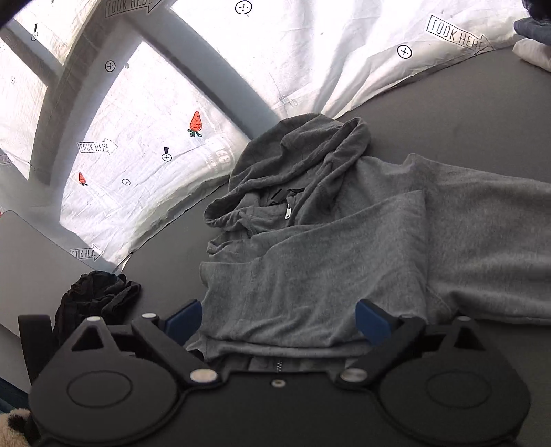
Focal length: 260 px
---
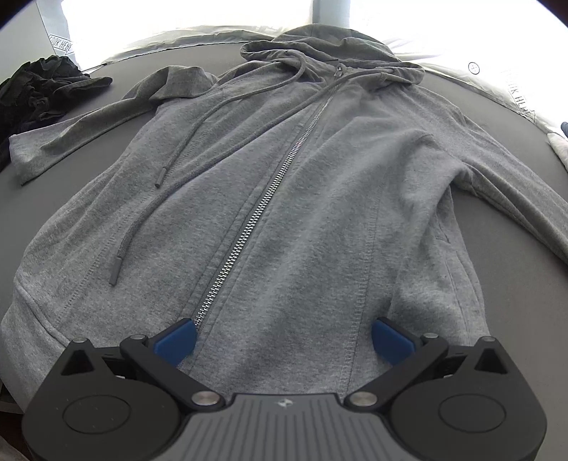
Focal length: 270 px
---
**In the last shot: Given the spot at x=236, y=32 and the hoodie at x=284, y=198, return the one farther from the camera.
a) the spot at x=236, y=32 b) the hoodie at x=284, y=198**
a) the spot at x=236, y=32

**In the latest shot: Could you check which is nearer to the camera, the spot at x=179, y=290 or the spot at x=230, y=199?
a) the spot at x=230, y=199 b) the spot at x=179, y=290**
b) the spot at x=179, y=290

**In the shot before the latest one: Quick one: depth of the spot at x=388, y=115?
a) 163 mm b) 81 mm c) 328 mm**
c) 328 mm

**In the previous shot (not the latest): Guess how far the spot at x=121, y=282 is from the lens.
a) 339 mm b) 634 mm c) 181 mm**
b) 634 mm

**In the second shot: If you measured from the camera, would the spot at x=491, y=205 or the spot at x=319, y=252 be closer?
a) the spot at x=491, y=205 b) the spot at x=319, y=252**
b) the spot at x=319, y=252

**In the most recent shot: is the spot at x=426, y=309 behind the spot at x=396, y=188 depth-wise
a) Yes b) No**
b) No

